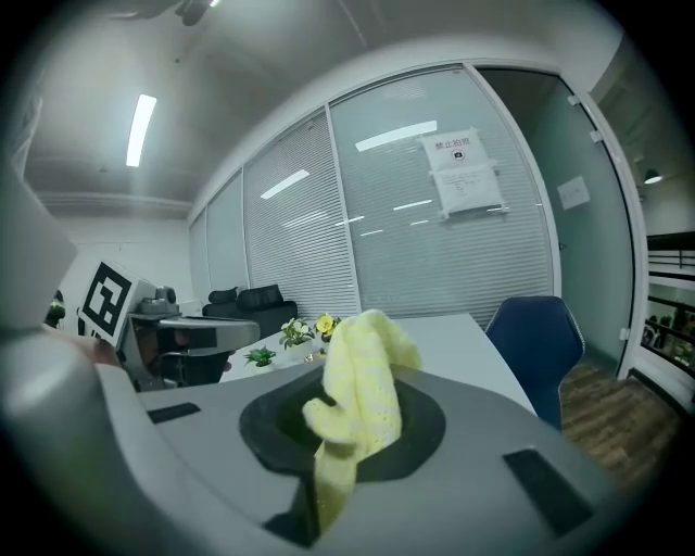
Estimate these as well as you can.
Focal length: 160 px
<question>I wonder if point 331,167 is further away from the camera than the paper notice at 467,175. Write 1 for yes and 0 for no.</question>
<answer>1</answer>
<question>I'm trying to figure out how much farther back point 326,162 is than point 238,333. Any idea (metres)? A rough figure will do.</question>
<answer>0.89</answer>
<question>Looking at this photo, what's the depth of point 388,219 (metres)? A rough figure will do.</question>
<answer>0.87</answer>
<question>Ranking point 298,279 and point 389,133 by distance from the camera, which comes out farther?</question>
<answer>point 298,279</answer>
